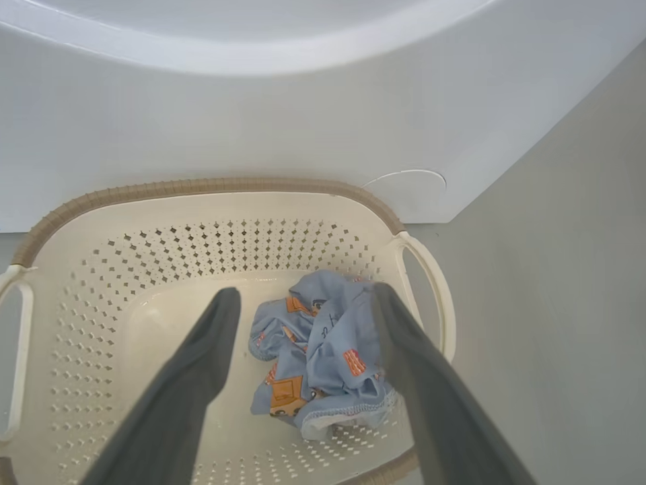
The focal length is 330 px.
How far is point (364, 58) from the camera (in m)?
0.215
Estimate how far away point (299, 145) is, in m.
0.276
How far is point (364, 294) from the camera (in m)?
0.283
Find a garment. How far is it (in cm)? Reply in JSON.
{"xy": [322, 351], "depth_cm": 26.8}
